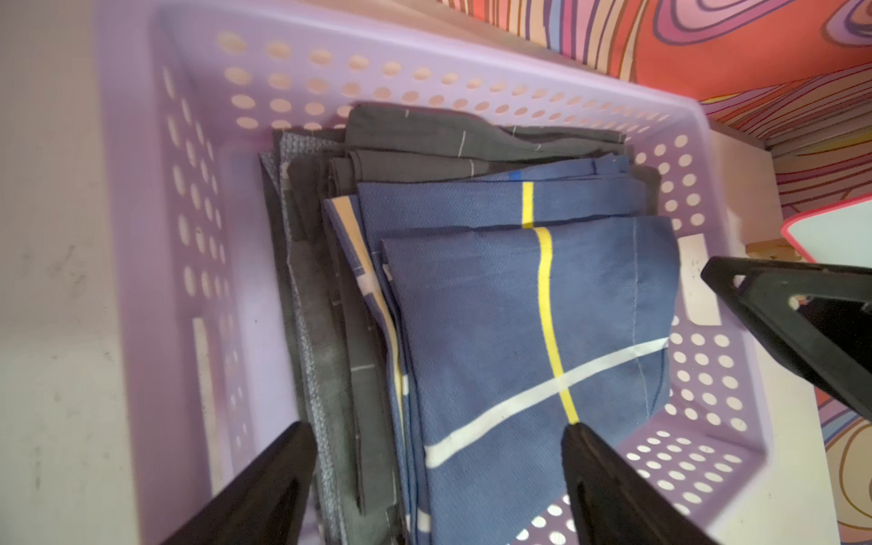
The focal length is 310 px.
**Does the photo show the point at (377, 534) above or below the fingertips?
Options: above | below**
below

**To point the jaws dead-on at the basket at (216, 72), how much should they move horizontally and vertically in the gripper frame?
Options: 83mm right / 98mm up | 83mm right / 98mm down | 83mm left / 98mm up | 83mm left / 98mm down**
83mm left / 98mm up

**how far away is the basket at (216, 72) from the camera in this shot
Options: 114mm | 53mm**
114mm

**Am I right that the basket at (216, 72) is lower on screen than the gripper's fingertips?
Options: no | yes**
no

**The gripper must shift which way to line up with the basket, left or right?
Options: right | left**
left

